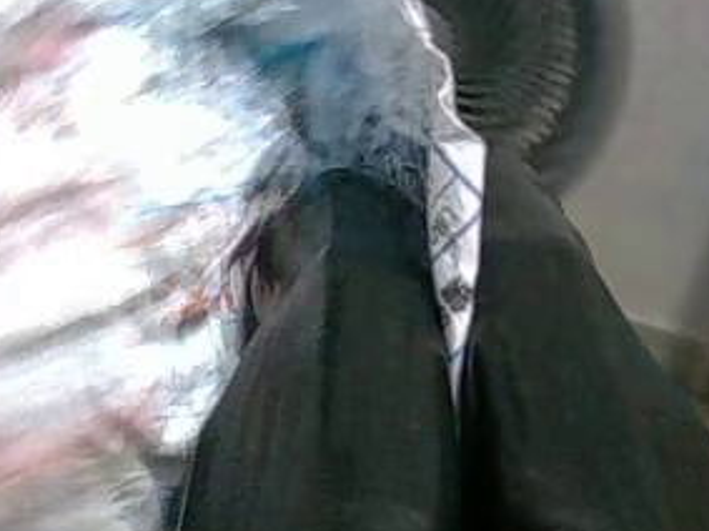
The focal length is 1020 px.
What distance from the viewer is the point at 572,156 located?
1.951 feet

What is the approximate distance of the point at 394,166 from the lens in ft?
0.271

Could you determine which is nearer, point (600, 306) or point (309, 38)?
point (600, 306)

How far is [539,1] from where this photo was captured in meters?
0.583

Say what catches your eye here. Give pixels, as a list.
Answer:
- crumpled clear plastic wrapper [13,121]

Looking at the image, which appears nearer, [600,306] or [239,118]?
[600,306]

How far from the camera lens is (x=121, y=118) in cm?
11.0

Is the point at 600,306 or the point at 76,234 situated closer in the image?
the point at 600,306

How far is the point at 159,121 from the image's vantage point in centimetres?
10.9

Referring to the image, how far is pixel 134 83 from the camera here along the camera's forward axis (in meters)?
0.112

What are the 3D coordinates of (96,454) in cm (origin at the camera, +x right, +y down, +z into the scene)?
(-2.1, 1.5, 8.5)

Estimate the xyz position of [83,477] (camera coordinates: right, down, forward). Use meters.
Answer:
(-0.022, 0.017, 0.084)

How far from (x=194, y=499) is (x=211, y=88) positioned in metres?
0.057

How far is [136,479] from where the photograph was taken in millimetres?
83

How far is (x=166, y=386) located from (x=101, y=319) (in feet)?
0.038

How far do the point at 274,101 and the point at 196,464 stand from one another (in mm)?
50

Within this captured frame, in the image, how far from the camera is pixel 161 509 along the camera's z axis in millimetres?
80

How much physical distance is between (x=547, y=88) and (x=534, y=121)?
21 millimetres
